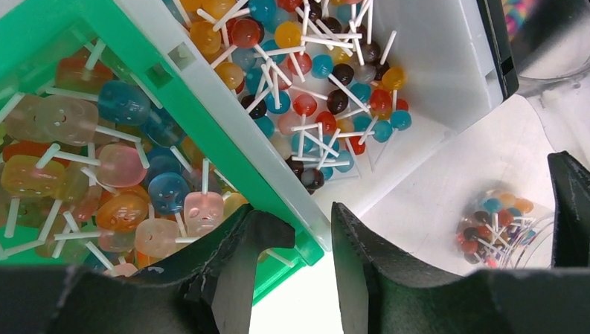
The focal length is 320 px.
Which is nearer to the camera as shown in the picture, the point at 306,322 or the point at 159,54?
the point at 159,54

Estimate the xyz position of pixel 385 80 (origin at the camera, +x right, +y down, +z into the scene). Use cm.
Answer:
(5.7, -5.5, 20.4)

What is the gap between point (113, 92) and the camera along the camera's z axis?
143 millimetres

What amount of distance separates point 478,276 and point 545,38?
18.9 cm

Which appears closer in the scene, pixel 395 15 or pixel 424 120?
pixel 395 15

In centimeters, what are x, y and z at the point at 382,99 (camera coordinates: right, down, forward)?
(5.6, -4.3, 20.7)

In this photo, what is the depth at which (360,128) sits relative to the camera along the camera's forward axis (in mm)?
213

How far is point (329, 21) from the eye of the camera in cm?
17.9

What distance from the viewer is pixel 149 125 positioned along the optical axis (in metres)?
0.16

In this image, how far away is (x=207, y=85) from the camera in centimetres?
10.9

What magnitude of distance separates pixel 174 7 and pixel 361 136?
12.9cm

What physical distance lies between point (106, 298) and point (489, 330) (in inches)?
1.65

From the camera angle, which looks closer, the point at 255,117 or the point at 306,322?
the point at 255,117

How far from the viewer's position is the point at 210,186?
174mm

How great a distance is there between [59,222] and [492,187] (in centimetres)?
34.0

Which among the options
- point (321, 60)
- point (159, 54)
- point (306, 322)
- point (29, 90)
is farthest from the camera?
point (306, 322)

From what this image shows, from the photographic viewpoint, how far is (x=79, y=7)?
91 millimetres

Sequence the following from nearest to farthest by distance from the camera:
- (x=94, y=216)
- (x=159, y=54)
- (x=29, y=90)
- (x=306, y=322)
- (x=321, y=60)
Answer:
(x=159, y=54), (x=29, y=90), (x=94, y=216), (x=321, y=60), (x=306, y=322)

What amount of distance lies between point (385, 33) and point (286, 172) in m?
0.11

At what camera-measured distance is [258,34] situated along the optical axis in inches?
6.43

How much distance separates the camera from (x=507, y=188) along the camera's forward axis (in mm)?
316

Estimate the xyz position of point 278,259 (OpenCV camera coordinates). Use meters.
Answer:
(-0.010, 0.055, 0.192)
